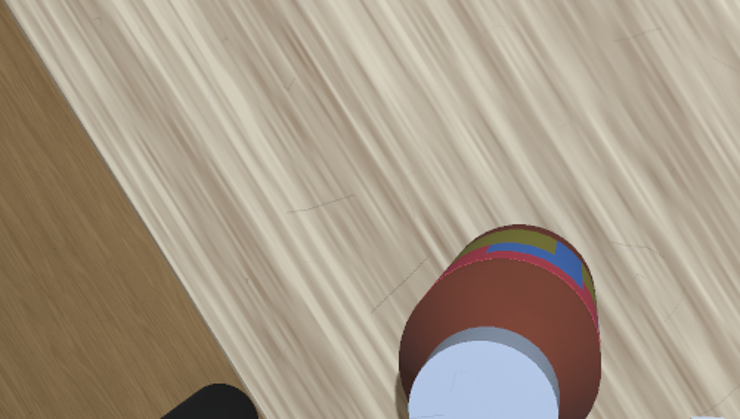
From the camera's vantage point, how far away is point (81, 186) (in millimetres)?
1103

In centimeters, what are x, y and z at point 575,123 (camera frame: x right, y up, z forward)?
(6.4, 2.7, 30.4)

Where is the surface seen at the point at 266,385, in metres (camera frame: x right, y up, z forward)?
(-0.037, -0.062, 0.334)

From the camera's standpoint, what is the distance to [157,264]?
109.3 centimetres

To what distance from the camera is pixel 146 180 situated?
336mm

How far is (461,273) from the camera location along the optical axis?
0.23 metres

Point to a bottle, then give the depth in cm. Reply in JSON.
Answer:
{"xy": [502, 354], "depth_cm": 18.9}

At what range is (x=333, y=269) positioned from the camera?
1.066 feet

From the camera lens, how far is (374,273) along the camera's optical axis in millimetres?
322

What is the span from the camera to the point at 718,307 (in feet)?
0.98

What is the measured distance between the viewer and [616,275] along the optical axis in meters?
0.30
